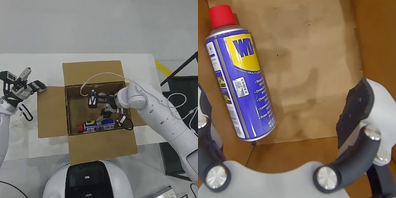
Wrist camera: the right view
Operator: Is the spray can at (240, 80)'s width bigger than 100 mm? (yes/no)
Robot: No
Operator: Give an estimate of the overall length of the spray can at (240, 80).
Robot: It measures roughly 197 mm.
Operator: What distance is the spray can at (240, 80) from the camera at?
Robot: Roughly 192 mm from the viewpoint.
